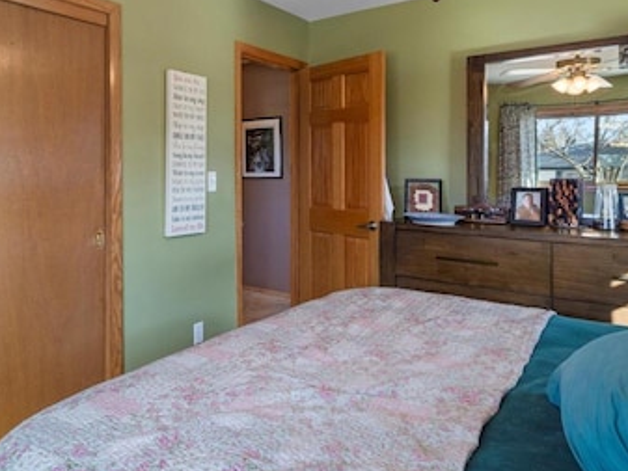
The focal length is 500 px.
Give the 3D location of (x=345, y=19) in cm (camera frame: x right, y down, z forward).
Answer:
(22, -163, 371)

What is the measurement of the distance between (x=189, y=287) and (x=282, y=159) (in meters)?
2.20

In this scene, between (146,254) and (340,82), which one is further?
(340,82)

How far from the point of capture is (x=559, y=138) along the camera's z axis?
10.3 feet

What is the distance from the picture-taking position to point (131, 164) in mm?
2444

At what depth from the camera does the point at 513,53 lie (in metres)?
3.18

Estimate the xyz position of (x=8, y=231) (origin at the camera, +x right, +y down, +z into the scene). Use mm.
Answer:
(-1270, -12, 1927)

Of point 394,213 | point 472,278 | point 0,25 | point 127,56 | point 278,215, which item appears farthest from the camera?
point 278,215

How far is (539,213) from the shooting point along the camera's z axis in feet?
10.3

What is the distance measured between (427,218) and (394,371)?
78.5 inches

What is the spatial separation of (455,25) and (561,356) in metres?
2.47

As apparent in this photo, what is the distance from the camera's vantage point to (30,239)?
2.01m

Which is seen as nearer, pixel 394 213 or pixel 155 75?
pixel 155 75

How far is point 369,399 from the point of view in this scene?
3.99 feet

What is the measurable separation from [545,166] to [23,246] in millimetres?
2849

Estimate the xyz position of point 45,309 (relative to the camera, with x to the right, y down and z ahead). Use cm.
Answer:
(-119, 33, 211)

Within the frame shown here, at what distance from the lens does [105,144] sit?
229 centimetres

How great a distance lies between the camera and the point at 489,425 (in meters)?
1.18

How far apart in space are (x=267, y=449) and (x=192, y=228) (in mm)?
2043

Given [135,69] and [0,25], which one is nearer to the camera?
[0,25]

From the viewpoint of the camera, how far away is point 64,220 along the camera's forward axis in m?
2.14

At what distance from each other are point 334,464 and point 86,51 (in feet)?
6.77

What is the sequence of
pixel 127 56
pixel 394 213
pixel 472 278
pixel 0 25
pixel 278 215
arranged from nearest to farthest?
pixel 0 25
pixel 127 56
pixel 472 278
pixel 394 213
pixel 278 215
